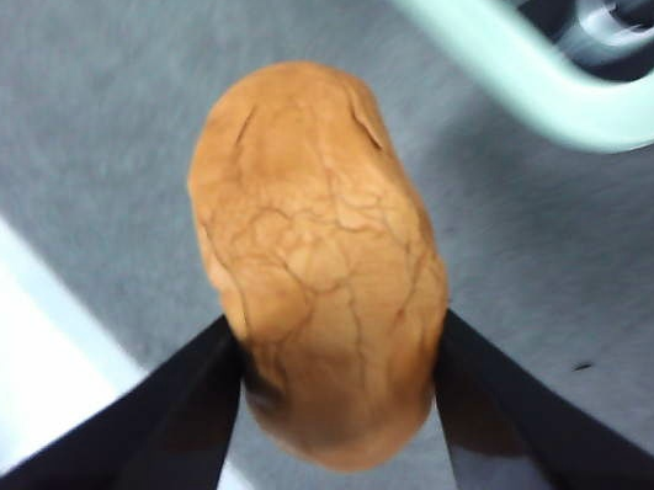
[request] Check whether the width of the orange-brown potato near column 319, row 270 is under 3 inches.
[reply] Yes
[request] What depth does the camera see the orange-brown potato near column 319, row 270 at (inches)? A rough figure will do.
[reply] The orange-brown potato near column 319, row 270 lies at roughly 4 inches from the camera.
